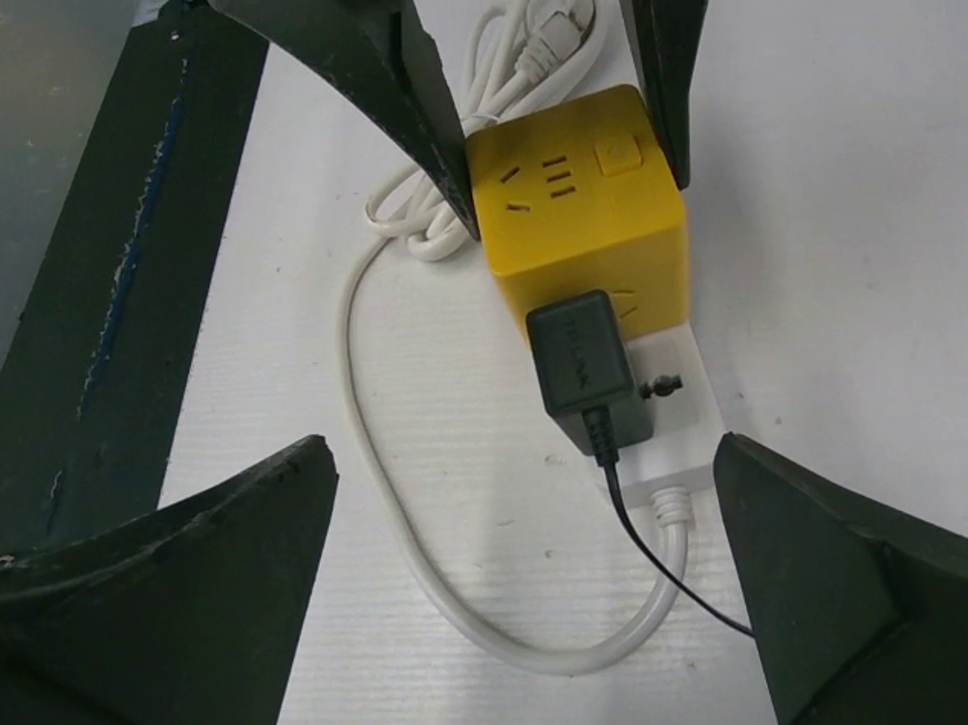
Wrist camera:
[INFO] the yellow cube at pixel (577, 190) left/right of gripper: Right
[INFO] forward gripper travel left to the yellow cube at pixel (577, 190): 8 centimetres
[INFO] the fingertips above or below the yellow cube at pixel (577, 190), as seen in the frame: Below
